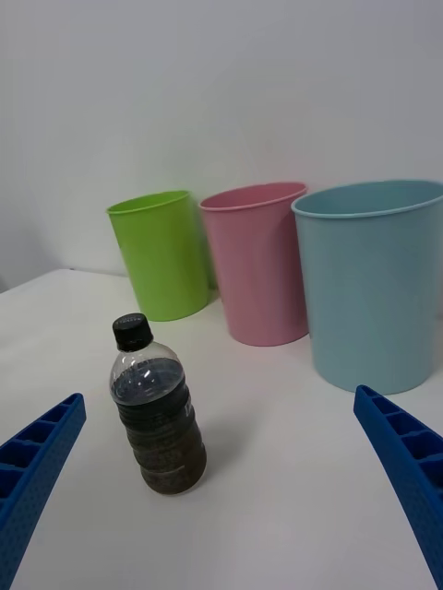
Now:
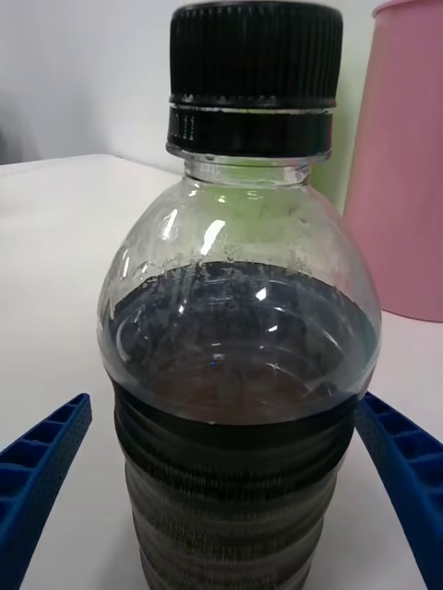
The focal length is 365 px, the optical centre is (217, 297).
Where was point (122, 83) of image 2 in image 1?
[64, 219]
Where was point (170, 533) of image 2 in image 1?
[143, 445]
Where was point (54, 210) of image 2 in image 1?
[42, 330]
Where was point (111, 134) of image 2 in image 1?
[63, 253]
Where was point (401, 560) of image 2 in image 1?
[243, 451]
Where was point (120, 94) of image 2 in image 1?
[64, 226]
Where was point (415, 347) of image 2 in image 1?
[266, 362]
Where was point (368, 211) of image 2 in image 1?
[227, 297]
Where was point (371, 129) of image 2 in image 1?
[214, 258]
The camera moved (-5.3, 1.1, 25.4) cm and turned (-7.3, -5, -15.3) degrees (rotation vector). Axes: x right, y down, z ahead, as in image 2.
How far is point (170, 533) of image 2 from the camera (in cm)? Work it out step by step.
Same point in image 1: (143, 445)
Lens distortion: small
Without the rotation = (143, 445) rotated by (7.3, 5, 15.3) degrees = (149, 373)
Parallax in y = 373 - 533 = -160 px
Pixels from centre = 373 - 297 = 76 px
Depth = (focal length × move down - pixels from centre × move ahead) / parallax = (365 × 1.1 - 76 × 25.4) / (-160) = (401.5 - 1930.4) / (-160) = -1528.9 / (-160) = 9.6 cm
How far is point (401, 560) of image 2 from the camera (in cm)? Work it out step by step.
Same point in image 1: (243, 451)
Lens distortion: too large to triangulate
Depth by eye ≈ 15.0 cm
